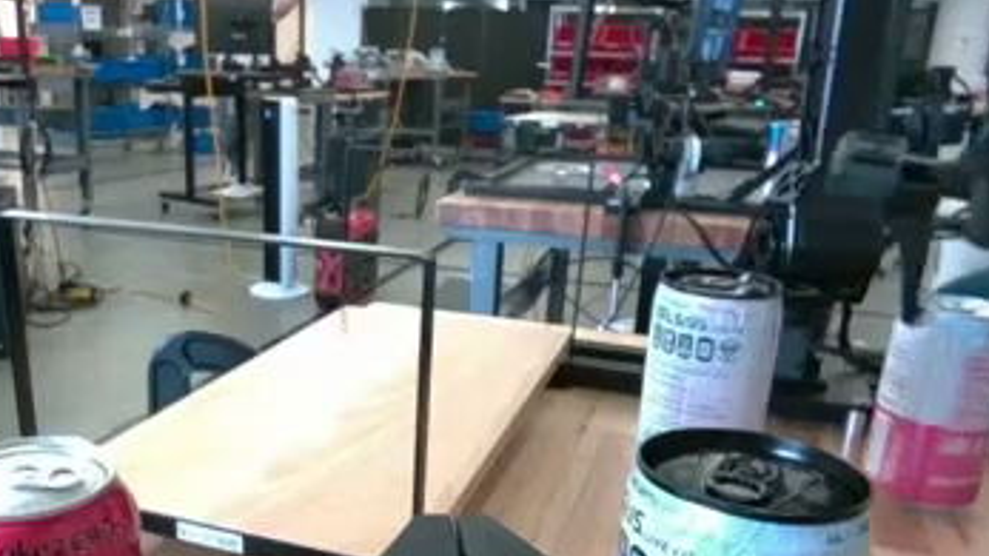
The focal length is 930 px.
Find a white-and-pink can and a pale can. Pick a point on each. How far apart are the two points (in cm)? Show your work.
White-and-pink can: pixel (947, 374), depth ~ 53.0 cm
Pale can: pixel (745, 520), depth ~ 20.5 cm
Difference across the image ~ 25.2 cm
Depth difference = 53.0 - 20.5 = 32.5 cm
Straight-line distance = sqrt(difference across the image**2 + depth difference**2) = sqrt(25.2**2 + 32.5**2) = 41.1 cm
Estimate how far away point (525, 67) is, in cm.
426.3
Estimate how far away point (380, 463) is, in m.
0.497
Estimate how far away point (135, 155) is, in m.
5.012
